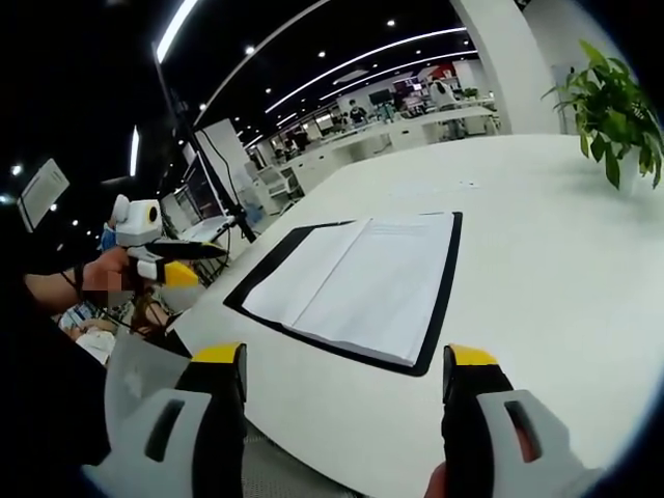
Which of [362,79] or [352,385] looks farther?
[362,79]

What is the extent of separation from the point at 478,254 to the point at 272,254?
0.505 metres

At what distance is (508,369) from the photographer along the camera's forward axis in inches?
5.61

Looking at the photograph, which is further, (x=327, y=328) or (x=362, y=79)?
(x=362, y=79)

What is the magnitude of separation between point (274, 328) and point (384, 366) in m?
0.202

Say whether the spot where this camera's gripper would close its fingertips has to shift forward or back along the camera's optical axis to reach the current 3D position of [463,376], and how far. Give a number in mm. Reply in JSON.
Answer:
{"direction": "back", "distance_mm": 32}

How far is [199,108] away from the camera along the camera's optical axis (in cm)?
279.9

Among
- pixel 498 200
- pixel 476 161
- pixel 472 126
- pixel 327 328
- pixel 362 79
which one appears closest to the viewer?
pixel 327 328

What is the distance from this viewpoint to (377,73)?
4.704m

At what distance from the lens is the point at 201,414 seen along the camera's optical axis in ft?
0.207

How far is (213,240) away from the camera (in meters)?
0.594

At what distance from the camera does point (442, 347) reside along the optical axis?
7.97 inches

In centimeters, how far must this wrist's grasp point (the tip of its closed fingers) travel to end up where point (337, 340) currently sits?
13.5

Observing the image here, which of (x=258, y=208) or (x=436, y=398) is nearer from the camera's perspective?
(x=436, y=398)

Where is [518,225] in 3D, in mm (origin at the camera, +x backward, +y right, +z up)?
(-281, 303, 48)

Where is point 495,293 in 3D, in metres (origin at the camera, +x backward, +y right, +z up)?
(-0.218, 0.191, -0.048)

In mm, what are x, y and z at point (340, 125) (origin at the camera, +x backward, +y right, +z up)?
(-5413, 18, 3617)

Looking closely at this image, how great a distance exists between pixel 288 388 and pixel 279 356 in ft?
0.198

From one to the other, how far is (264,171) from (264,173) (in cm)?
3.7

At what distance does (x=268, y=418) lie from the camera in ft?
0.665

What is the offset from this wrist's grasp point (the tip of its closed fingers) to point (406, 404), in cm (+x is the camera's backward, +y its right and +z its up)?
(-4.4, 6.0, -8.4)

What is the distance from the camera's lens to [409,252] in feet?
1.121

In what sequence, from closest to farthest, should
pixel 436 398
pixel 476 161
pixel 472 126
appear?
pixel 436 398 → pixel 476 161 → pixel 472 126

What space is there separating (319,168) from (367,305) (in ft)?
9.004

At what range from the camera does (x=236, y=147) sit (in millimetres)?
4074

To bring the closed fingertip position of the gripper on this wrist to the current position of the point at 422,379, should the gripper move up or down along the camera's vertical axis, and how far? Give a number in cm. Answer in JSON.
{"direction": "down", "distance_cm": 6.4}

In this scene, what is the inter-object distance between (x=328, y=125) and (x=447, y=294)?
21.006ft
